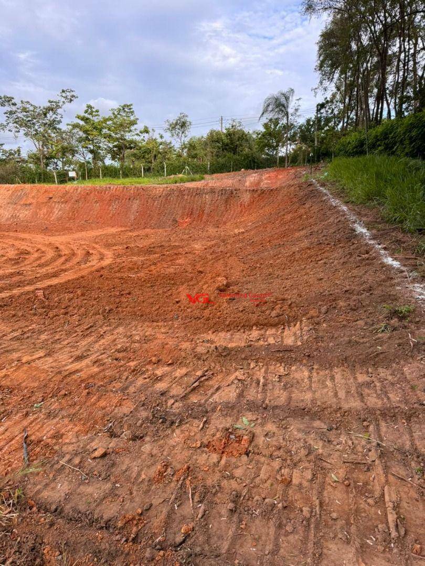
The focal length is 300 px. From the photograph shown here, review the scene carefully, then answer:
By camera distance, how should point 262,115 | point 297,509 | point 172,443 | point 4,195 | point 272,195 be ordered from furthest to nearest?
1. point 262,115
2. point 4,195
3. point 272,195
4. point 172,443
5. point 297,509

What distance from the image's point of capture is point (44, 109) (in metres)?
25.7

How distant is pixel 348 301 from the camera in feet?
11.7

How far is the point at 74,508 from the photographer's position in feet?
5.51

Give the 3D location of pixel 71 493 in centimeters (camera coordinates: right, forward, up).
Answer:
(-82, 176, -123)

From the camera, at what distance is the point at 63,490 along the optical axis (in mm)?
1779

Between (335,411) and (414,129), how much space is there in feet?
30.3

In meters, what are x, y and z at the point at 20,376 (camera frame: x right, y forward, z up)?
(-1.84, 2.89, -0.89)

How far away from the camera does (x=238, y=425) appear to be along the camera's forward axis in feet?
7.16

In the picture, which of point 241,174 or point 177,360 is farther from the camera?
point 241,174

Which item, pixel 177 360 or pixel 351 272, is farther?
pixel 351 272

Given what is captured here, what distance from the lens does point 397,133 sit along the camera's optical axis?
9.21 m

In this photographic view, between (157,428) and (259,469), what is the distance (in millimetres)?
782

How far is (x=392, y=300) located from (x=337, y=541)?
2570mm

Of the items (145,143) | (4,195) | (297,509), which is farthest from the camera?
(145,143)

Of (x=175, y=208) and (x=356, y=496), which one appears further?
(x=175, y=208)

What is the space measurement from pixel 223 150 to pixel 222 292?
84.7ft

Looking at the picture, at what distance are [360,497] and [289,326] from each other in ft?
6.46

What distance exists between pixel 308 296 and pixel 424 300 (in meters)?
1.23

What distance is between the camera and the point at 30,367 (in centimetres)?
303

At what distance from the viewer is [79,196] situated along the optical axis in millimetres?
14141

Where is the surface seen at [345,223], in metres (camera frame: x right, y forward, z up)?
(2.64, 6.02, 1.18)

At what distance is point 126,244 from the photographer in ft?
28.5
